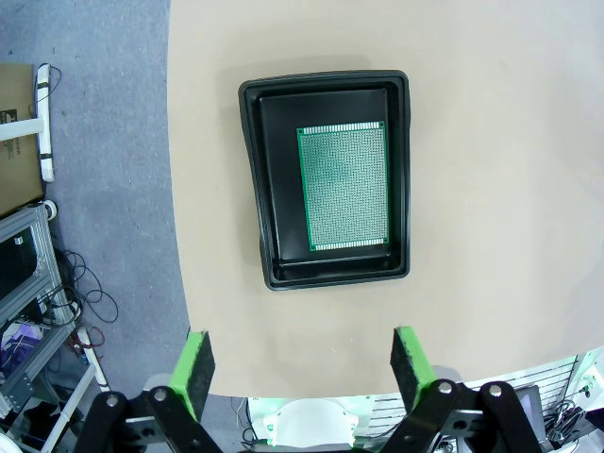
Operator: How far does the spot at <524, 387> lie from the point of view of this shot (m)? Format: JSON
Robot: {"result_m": 0.631}
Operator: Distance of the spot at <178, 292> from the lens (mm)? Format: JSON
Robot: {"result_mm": 1337}
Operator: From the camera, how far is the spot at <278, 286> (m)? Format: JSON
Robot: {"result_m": 0.320}
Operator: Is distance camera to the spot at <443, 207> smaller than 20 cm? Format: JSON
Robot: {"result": false}
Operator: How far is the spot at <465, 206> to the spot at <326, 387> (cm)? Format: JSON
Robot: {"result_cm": 27.8}
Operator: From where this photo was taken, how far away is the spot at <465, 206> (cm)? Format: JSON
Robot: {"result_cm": 32.5}
